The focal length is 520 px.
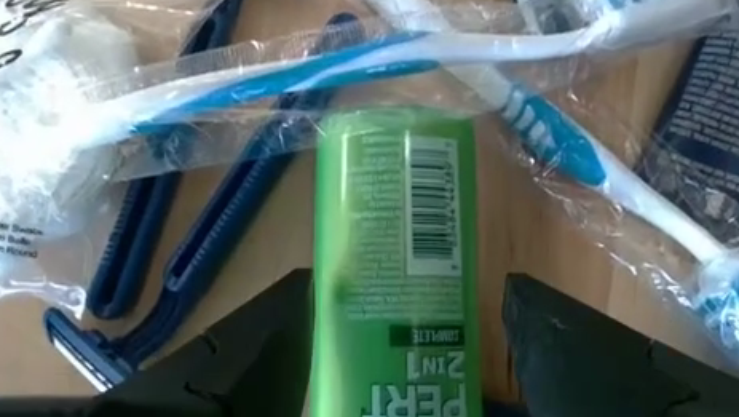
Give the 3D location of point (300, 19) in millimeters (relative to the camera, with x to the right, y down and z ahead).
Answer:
(-20, -54, 147)

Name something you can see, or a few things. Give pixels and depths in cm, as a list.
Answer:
- green Pert bottle (385, 289): 10.7 cm

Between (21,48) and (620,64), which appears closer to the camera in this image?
(21,48)

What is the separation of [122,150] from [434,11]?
83 millimetres

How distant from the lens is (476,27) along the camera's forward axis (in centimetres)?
12.8

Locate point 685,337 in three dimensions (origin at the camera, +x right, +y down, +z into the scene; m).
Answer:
(0.076, 0.031, 0.125)

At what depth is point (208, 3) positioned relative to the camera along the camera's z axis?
144 mm

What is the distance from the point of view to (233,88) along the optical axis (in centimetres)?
11.6

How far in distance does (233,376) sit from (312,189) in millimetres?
77

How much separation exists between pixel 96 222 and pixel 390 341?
0.257 feet

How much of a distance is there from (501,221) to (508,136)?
22 millimetres

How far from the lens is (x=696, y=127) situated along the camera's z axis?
5.24 inches

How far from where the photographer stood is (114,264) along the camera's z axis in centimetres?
12.8

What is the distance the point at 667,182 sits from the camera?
0.131 metres

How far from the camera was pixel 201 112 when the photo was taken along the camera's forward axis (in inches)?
4.79

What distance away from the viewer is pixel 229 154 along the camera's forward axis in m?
0.127

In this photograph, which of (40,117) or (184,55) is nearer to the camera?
(40,117)
